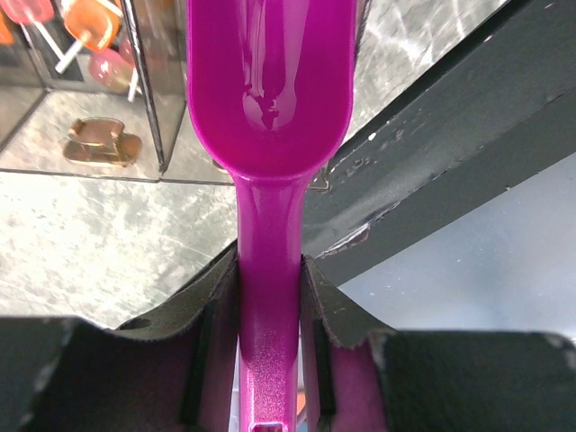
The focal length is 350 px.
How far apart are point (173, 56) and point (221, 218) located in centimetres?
14.4

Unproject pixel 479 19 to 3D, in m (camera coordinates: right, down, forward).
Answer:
(0.096, -0.099, 0.174)

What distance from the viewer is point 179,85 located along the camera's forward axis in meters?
0.189

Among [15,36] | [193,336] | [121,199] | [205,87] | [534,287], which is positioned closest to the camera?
[193,336]

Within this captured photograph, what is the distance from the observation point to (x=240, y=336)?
124 mm

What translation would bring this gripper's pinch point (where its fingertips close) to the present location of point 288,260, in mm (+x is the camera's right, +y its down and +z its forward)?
(6, -3, -30)

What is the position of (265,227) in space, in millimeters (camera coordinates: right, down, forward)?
(-7, 3, 115)

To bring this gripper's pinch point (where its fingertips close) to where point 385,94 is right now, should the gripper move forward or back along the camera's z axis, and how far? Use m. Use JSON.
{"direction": "forward", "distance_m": 0.057}

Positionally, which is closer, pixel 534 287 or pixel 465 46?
pixel 465 46

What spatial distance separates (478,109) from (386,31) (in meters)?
0.078

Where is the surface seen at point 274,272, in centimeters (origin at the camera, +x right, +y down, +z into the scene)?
(-0.4, 1.8, 11.9)

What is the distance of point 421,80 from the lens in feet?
0.654

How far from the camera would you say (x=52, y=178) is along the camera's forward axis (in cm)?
25.7

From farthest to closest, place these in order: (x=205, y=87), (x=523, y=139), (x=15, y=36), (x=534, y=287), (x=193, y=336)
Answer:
(x=534, y=287) > (x=523, y=139) > (x=15, y=36) > (x=205, y=87) > (x=193, y=336)

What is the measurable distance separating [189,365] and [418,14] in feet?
0.613

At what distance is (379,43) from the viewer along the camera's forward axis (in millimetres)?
183

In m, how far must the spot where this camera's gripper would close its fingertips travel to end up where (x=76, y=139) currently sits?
0.123

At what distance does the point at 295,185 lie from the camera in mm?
112

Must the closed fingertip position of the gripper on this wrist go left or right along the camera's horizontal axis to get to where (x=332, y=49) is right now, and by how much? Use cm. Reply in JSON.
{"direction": "right", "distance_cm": 1.9}

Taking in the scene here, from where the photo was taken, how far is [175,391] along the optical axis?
0.059 meters

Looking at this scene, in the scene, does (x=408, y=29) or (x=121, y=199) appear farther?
(x=121, y=199)

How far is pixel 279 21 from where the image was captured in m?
0.102

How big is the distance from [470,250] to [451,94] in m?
0.172

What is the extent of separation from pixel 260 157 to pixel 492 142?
0.190 m

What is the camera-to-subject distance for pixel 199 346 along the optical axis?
0.228 feet

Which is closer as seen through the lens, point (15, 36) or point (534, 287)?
point (15, 36)

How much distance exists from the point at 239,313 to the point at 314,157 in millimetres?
60
